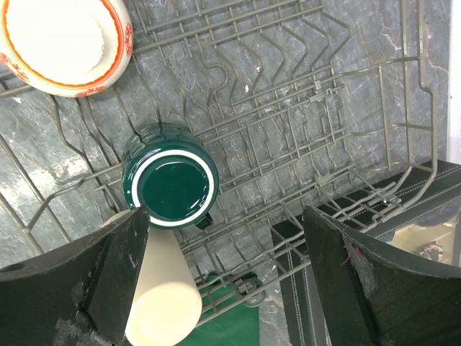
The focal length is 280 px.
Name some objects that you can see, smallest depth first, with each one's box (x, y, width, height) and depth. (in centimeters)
- white bowl: [0, 0, 133, 97], 20.2 cm
- white cup: [125, 228, 77, 118], 21.2 cm
- dark green mug: [122, 123, 97, 106], 23.2 cm
- metal dish rack: [0, 0, 439, 325], 36.6 cm
- green cloth: [178, 285, 81, 61], 40.4 cm
- black leather box: [274, 161, 187, 185], 41.0 cm

